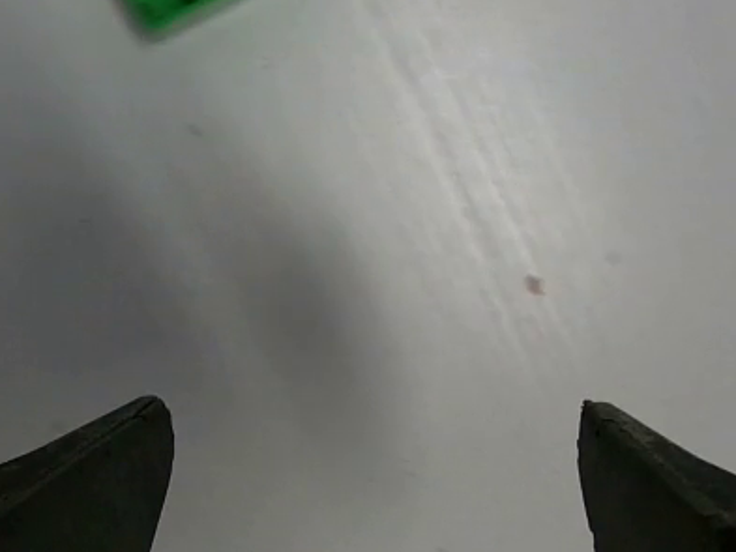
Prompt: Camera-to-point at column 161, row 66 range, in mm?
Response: 224 millimeters

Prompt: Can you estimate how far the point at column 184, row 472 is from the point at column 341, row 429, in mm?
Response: 55 millimeters

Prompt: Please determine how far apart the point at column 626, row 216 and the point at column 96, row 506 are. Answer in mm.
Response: 199 millimeters

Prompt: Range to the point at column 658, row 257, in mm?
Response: 256 millimeters

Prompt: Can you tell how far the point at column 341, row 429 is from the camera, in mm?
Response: 253 millimeters

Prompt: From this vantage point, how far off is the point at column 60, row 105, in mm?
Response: 223 millimeters

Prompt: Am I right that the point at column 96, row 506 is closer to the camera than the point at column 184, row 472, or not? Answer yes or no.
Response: Yes

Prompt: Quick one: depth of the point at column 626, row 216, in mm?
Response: 252 millimeters

